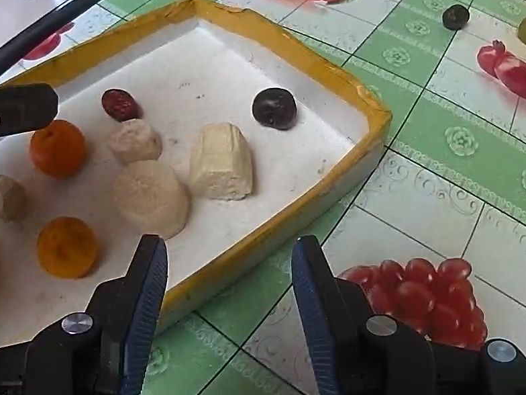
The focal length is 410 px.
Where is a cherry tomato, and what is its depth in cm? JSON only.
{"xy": [412, 301], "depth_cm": 17.2}
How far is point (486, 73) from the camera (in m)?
0.26
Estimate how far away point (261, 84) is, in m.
0.27
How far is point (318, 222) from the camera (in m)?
0.21
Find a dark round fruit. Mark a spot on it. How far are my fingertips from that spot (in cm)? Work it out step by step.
Where the fingertips would meet: pixel (227, 253), depth ≈ 12.9 cm
Dark round fruit: pixel (274, 105), depth ≈ 23.8 cm
Ahead = object depth - fingertip depth = 23.8 - 12.9 = 10.9 cm
Right of the fingertips ≈ 2.8 cm
Down from the fingertips ≈ -5.6 cm
Straight-line distance = √(ahead² + right² + down²) = √(10.9² + 2.8² + (-5.6)²) = 12.6 cm
